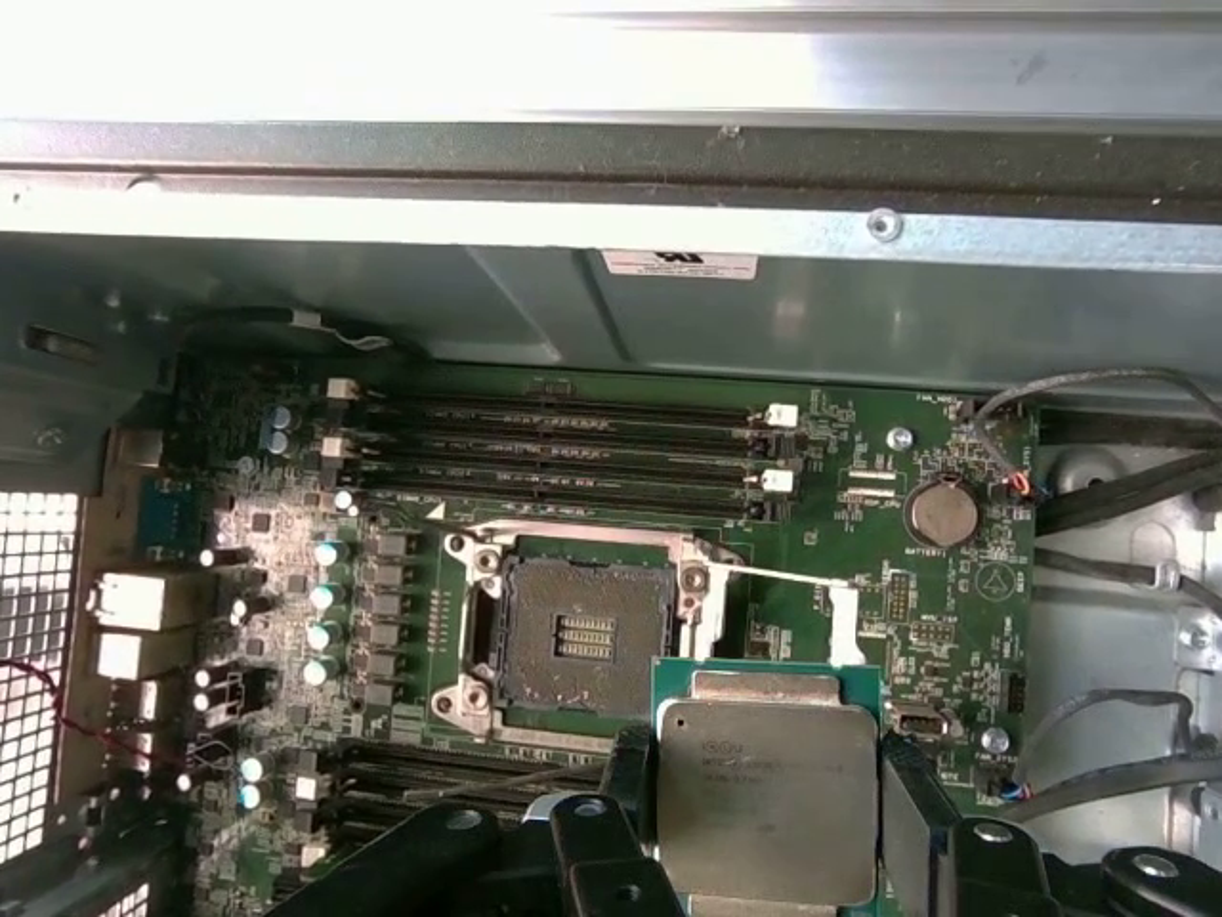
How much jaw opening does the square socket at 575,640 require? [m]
0.056

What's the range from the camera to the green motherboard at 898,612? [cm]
24.4

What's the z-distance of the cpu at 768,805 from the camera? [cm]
14.6

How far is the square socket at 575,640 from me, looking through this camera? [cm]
25.4

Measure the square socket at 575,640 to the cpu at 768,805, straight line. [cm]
11.7

